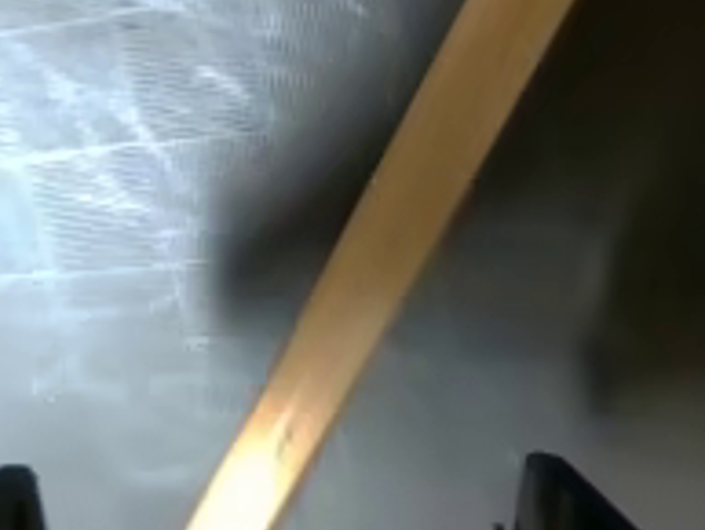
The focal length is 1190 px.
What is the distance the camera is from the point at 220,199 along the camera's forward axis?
11.1 cm

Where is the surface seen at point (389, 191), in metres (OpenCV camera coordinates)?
(0.003, -0.007, 0.108)

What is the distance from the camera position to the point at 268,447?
12.2 centimetres

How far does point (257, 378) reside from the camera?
0.119 m

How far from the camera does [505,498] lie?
120 mm

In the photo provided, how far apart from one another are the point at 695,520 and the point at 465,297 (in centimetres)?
3.1

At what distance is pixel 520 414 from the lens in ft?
0.381

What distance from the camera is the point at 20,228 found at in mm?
116

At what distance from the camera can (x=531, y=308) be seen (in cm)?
11.1

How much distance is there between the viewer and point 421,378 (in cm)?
11.6

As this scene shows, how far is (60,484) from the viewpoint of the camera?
0.423 ft

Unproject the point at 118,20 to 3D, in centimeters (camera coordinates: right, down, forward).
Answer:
(-2.1, -2.2, 10.5)

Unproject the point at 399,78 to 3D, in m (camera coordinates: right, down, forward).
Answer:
(0.004, -0.016, 0.103)

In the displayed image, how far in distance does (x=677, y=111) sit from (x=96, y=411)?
2.56 inches

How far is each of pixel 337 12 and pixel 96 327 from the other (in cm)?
4.1
